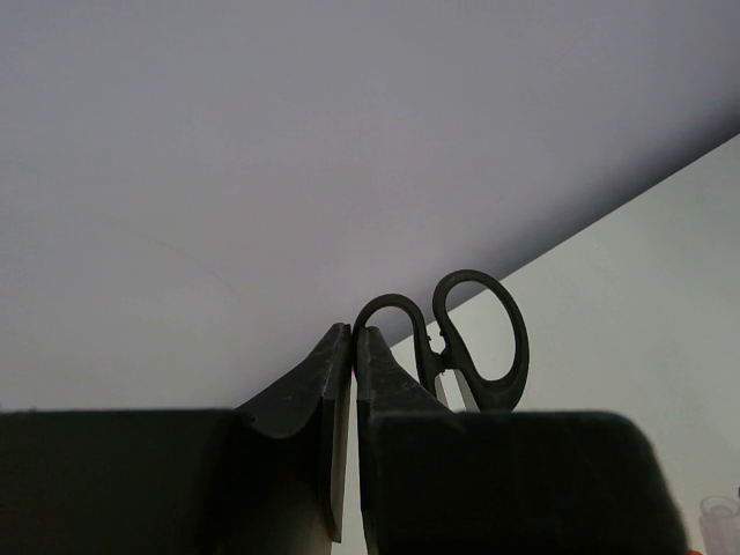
Point x=657, y=59 is at a depth of 262 mm.
The small scissors at pixel x=452, y=360 is at a depth of 148 mm.
Point x=192, y=154 is at a depth of 188 mm.
Point x=429, y=154 is at a depth of 243 mm.
